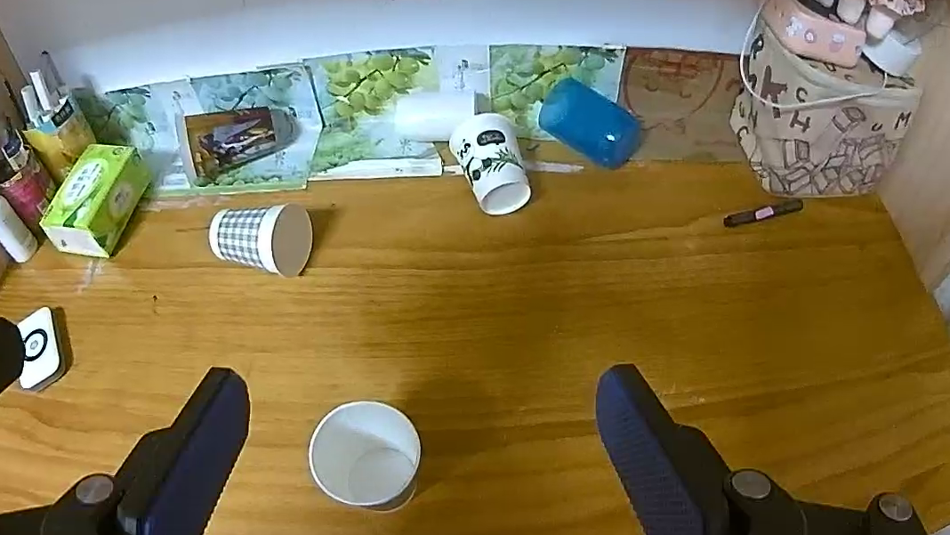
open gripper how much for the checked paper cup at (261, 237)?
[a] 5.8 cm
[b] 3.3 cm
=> [a]
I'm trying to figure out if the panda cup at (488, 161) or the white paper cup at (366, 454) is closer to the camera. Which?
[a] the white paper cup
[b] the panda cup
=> [a]
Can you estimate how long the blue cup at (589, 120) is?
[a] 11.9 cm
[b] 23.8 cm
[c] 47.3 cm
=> [a]
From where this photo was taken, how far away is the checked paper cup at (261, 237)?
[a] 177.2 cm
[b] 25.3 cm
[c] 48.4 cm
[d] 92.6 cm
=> [c]
